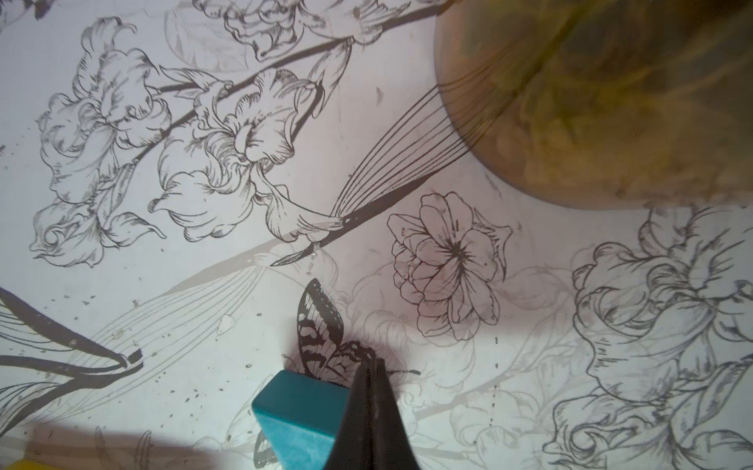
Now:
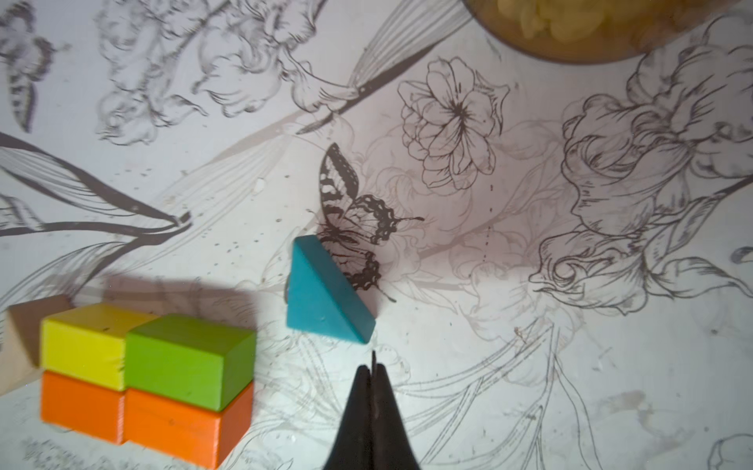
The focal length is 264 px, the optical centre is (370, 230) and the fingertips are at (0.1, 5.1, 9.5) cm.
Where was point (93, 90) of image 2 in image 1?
[29, 200]
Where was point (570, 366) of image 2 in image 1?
out of view
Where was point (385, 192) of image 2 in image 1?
[374, 339]
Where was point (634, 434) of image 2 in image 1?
out of view
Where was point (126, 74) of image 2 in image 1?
[70, 184]
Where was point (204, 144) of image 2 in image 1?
[161, 271]
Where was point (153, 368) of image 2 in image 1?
out of view
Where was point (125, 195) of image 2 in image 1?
[62, 326]
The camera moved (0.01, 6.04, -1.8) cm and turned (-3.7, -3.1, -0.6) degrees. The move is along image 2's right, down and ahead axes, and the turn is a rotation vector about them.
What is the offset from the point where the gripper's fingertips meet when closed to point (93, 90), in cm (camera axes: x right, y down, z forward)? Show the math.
Match in image 1: (29, 200)
Lens distortion: small, but non-square pixels can throw off triangulation
Depth: about 17.9 cm
Right of the camera: about -18.8 cm
Down from the camera: about -8.8 cm
From the fingertips = (right, down, depth) - fingertips = (-18.8, -8.8, 17.9) - (0.1, 5.1, 9.5) = (-18.9, -13.9, 8.4) cm
Between the fingers? no
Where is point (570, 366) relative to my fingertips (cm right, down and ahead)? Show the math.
Match in image 1: out of view, so can't triangulate
Depth: about 13.5 cm
Right of the camera: about 10.2 cm
Down from the camera: about 6.5 cm
From the fingertips = (right, down, depth) - fingertips = (10.2, 6.5, 13.5) - (0.1, 5.1, 9.5) = (10.1, 1.4, 4.0) cm
Between the fingers? no
